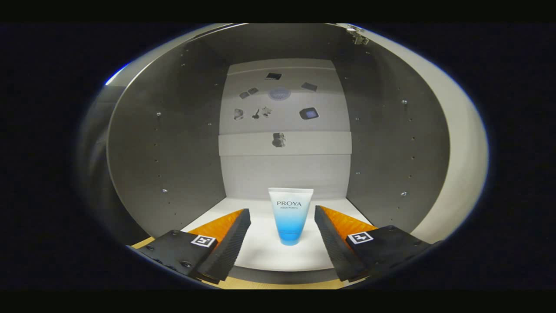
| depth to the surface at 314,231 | 10.5 in |
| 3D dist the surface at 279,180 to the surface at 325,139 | 8.1 in |
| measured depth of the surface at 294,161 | 17.1 in |
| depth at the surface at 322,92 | 15.8 in |
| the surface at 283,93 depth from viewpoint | 16.2 in |
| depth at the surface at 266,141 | 16.9 in |
